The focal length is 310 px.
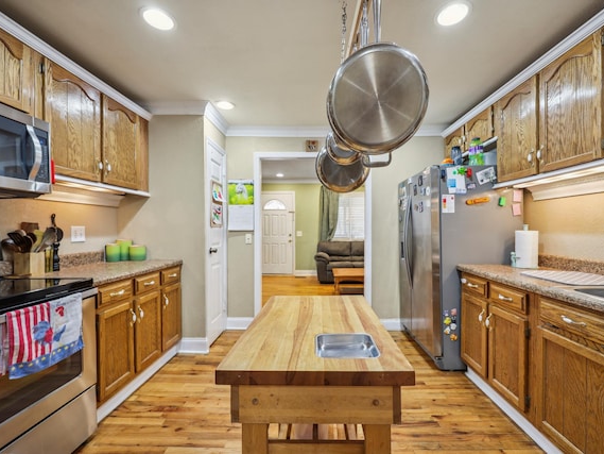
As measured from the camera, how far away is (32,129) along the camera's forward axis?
1728mm

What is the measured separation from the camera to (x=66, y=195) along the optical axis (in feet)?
8.08

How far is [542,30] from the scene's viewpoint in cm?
185

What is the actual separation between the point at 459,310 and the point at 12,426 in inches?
111

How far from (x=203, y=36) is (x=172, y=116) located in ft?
4.26

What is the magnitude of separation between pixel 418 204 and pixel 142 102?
2.83 metres

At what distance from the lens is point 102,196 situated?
2817 mm

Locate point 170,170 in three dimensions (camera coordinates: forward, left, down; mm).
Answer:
(3114, 1296, -556)

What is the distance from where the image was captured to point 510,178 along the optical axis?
2.32 meters

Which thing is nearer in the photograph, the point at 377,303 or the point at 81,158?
the point at 81,158

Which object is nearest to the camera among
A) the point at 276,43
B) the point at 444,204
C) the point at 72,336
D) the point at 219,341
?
the point at 72,336

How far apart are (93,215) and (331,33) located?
8.03ft

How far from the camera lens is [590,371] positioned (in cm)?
133

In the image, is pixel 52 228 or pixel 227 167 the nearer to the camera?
pixel 52 228

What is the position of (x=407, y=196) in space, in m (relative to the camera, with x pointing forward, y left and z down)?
(3.23, -1.11, -0.32)

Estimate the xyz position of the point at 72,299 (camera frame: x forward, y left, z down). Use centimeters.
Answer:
(166, 119, 38)

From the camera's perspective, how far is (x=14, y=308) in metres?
1.39

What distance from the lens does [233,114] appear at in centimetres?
332

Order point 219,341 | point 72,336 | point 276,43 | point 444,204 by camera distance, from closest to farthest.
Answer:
point 72,336 < point 276,43 < point 444,204 < point 219,341

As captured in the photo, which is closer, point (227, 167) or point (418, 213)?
point (418, 213)

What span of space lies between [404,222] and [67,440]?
9.84 feet

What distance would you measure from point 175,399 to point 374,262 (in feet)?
7.85

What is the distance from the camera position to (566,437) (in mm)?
1465
